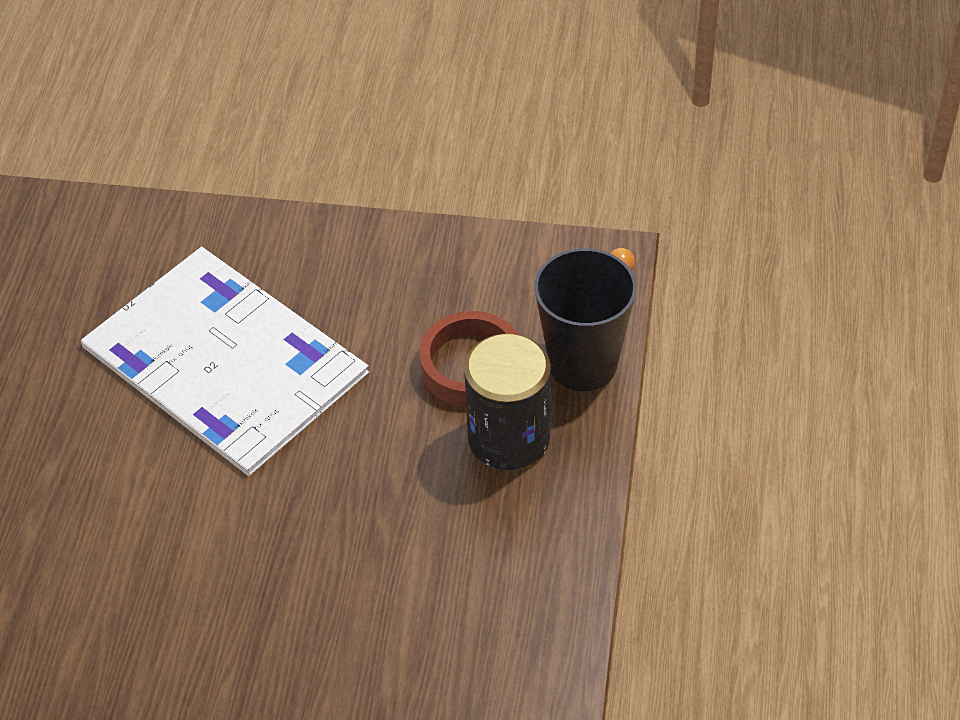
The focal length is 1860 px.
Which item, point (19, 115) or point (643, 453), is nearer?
point (643, 453)

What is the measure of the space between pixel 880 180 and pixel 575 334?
1.32 metres

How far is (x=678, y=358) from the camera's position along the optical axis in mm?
2619

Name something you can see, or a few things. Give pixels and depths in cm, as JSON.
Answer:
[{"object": "can", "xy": [508, 401], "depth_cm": 157.6}, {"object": "cup", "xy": [584, 299], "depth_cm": 171.3}]

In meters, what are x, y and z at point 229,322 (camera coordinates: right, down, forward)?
(-0.237, -0.035, 1.762)

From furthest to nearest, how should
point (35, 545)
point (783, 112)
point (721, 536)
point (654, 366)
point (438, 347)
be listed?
point (783, 112) > point (654, 366) > point (721, 536) > point (438, 347) > point (35, 545)

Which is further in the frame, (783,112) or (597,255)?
(783,112)

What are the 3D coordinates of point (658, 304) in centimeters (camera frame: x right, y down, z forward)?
(25.7, -8.0, 268.1)

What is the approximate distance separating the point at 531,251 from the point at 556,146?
1.09 metres

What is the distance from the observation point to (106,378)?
1737 mm

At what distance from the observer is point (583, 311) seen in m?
1.72

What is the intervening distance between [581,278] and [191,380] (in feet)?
1.22

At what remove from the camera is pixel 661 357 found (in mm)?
2621

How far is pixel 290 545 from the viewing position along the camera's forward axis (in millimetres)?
1617

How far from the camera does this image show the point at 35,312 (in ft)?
5.87

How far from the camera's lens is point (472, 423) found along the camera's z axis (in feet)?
5.35

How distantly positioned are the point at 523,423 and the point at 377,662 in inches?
9.41

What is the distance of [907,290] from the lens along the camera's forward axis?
2686mm
